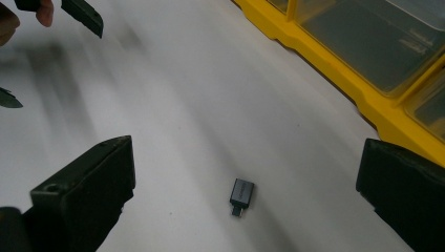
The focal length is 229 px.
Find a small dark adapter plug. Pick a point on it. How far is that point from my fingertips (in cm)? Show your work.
Where the fingertips would meet: at (239, 139), depth ≈ 11.2 cm
Small dark adapter plug: at (241, 193), depth ≈ 16.9 cm
Ahead = object depth − fingertip depth = 16.9 − 11.2 = 5.7 cm
Right of the fingertips ≈ 0.6 cm
Down from the fingertips ≈ 4.4 cm
Distance = √(ahead² + right² + down²) = √(5.7² + 0.6² + 4.4²) = 7.2 cm
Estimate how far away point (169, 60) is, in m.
0.251
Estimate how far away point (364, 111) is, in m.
0.183
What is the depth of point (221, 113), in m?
0.212
